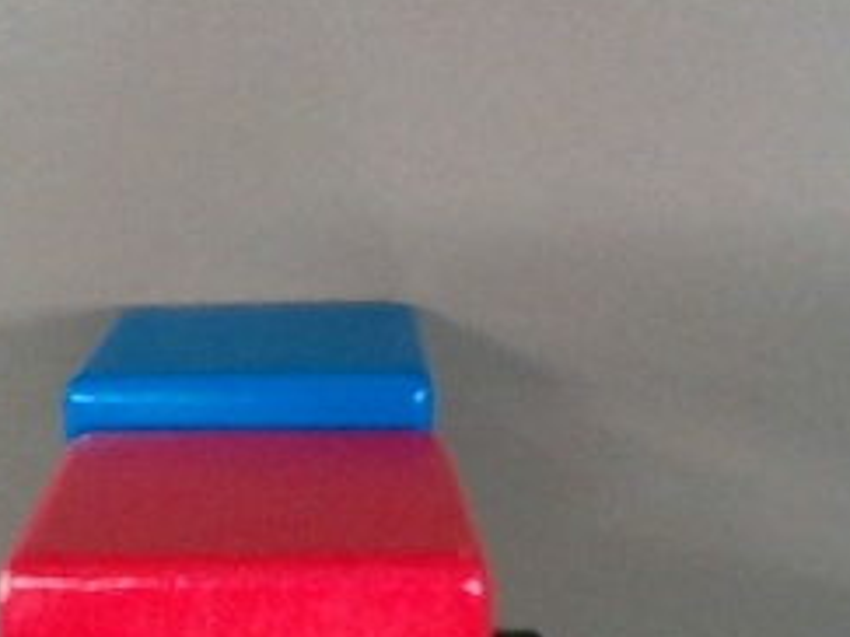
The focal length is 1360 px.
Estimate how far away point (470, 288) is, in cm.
22.8
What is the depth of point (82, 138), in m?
0.224
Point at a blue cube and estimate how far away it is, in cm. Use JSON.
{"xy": [334, 362], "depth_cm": 19.4}
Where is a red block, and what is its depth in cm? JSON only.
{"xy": [243, 617], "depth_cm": 13.7}
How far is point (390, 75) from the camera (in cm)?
22.2
